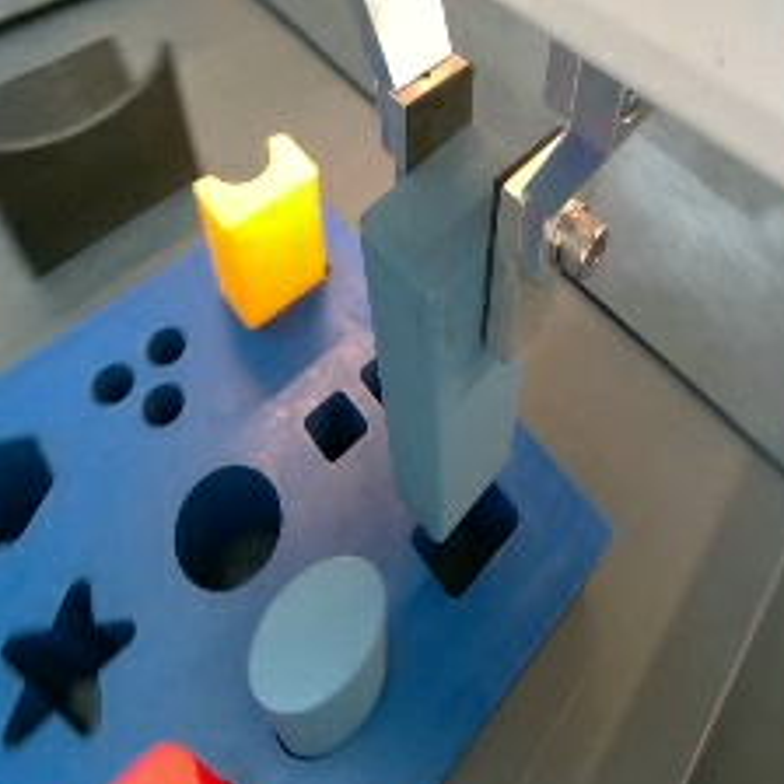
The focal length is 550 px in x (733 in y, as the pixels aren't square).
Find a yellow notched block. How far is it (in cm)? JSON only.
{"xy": [264, 236], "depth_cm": 24.7}
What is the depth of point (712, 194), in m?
0.334
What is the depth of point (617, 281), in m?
0.358
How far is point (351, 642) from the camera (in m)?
0.159
